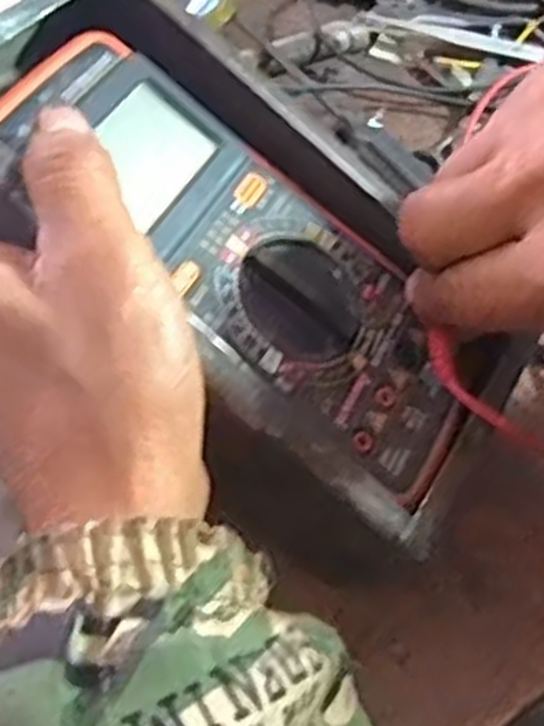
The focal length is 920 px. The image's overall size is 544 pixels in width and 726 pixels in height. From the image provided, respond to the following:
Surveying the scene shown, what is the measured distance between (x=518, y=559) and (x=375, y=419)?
7.1 cm

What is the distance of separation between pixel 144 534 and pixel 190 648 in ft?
0.092

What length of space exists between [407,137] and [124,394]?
0.927 feet

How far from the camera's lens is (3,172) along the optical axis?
0.254m

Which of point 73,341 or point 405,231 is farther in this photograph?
point 405,231

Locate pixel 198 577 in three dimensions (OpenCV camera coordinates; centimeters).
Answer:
(-1.7, 4.9, 22.1)

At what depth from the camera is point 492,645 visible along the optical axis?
300 millimetres

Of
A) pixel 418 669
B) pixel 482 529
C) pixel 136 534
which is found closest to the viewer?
pixel 136 534

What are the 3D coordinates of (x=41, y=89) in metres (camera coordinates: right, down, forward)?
(-0.073, -0.087, 0.284)

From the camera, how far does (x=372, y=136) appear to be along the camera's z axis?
416 millimetres

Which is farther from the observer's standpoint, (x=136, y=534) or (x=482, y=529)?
(x=482, y=529)

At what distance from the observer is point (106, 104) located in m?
0.293

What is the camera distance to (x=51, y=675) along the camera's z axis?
192 millimetres

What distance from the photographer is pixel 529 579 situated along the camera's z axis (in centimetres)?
31.6

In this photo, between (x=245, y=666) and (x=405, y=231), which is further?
(x=405, y=231)

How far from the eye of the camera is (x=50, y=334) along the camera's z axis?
22.8 centimetres

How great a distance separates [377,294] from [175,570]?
136 mm

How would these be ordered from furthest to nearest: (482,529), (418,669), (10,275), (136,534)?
1. (482,529)
2. (418,669)
3. (10,275)
4. (136,534)

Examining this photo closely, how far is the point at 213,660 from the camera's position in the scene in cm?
20.0

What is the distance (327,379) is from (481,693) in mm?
102

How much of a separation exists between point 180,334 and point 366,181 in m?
0.112

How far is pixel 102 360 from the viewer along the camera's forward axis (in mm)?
226

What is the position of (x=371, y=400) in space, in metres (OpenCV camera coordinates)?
(0.032, 0.011, 0.301)
